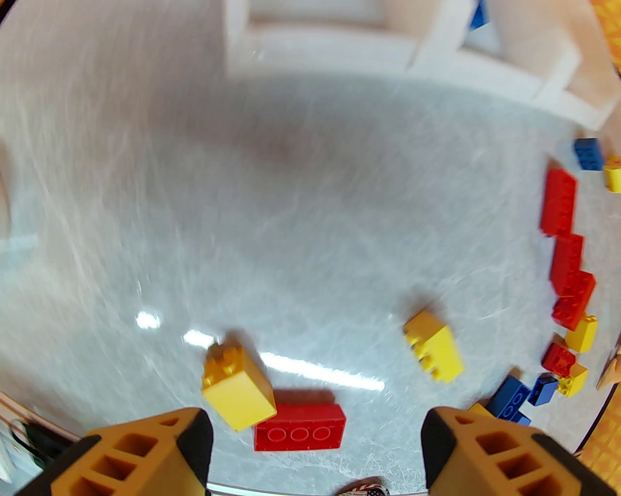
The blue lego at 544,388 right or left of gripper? right
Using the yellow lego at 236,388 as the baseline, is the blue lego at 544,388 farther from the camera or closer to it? farther
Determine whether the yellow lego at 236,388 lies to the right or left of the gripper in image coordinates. left
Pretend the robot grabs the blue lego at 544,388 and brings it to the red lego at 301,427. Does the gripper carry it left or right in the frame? left
